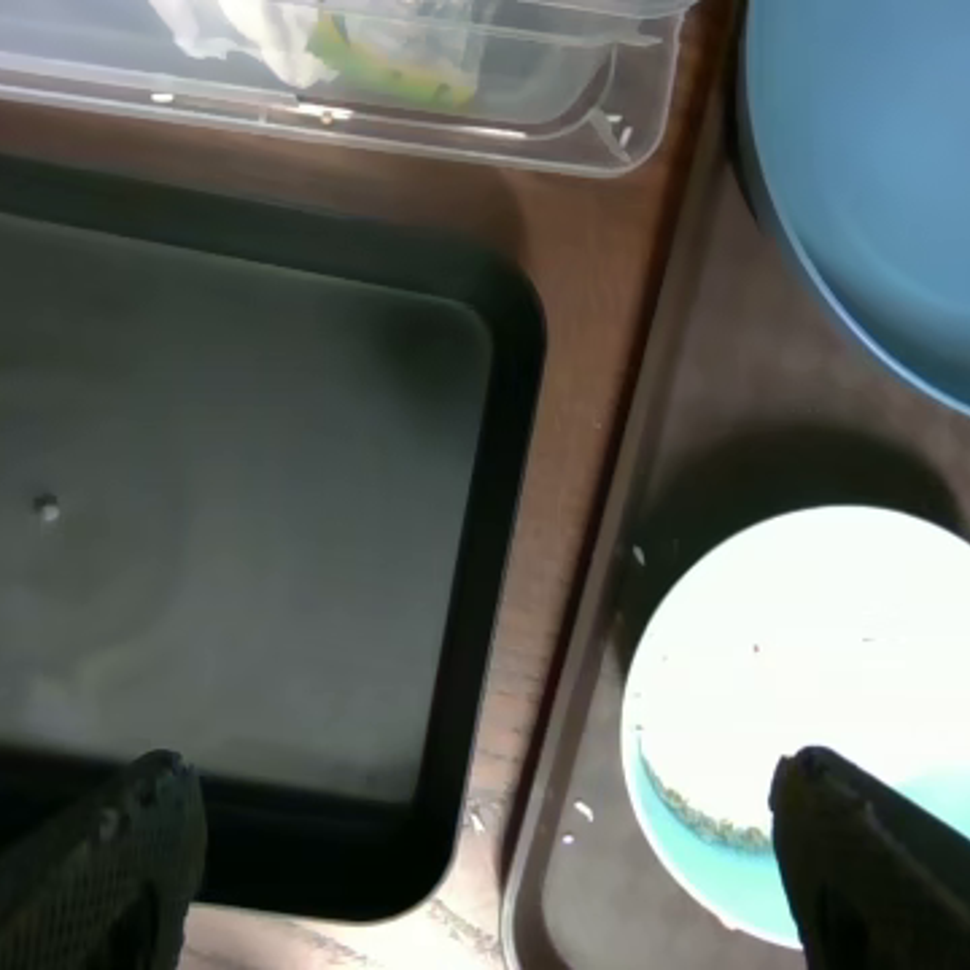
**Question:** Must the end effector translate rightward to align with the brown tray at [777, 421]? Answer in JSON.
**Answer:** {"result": true}

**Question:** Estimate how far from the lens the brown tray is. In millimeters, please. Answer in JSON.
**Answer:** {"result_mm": 283}

